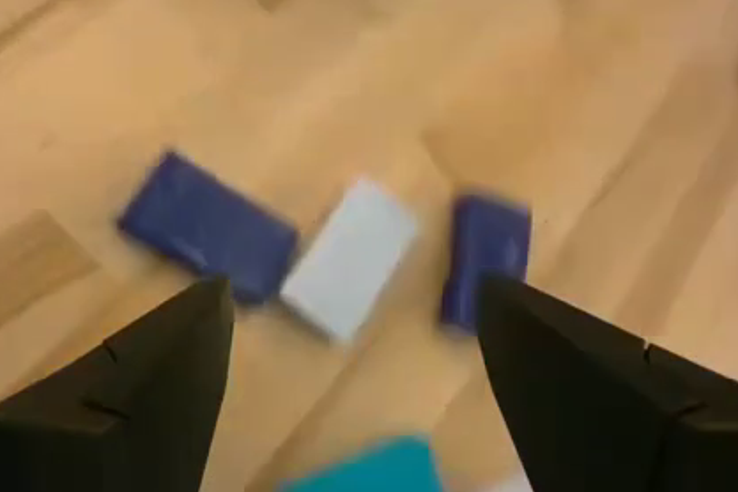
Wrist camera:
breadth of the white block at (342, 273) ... 1.3 inches.
